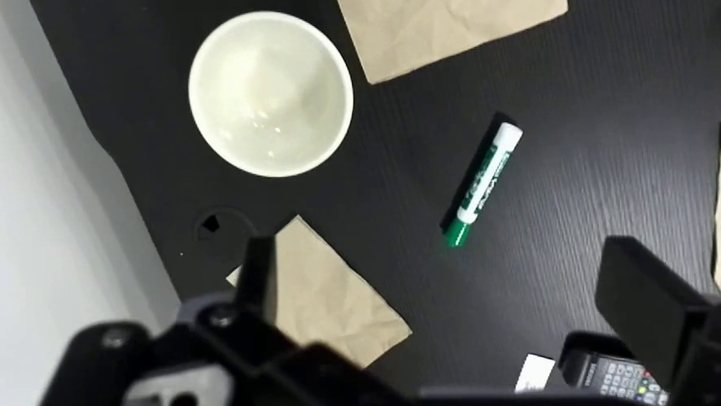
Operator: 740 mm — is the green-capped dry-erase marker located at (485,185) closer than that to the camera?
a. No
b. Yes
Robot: b.
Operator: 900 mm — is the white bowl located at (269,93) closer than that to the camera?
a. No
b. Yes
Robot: b.
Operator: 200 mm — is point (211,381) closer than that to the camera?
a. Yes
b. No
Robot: a.
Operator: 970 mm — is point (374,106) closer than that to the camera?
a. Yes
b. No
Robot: a.
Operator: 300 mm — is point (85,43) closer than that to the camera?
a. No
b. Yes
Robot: a.
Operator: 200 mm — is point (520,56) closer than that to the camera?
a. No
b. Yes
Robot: a.
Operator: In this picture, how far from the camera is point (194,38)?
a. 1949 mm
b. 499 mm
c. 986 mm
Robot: b.
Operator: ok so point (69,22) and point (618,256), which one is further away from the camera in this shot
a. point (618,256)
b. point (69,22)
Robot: b.
